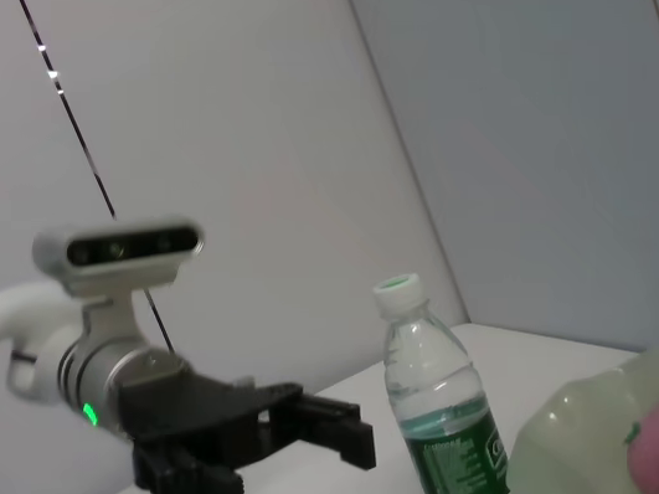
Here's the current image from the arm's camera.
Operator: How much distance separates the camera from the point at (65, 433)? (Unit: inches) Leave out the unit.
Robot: 32.4
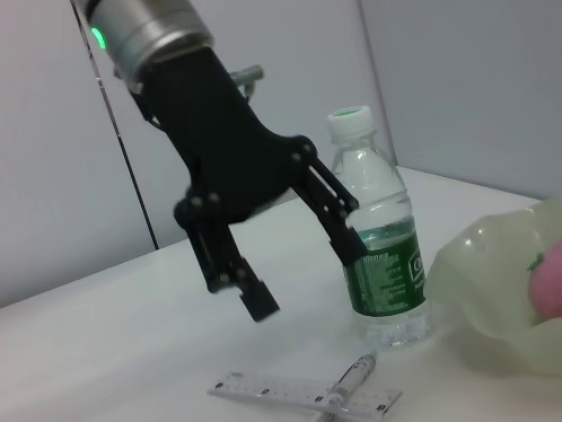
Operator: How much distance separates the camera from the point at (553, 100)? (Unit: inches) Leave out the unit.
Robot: 25.7
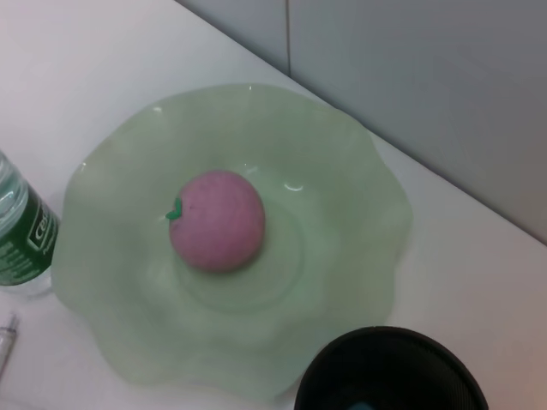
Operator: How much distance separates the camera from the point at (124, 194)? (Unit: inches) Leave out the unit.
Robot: 14.2
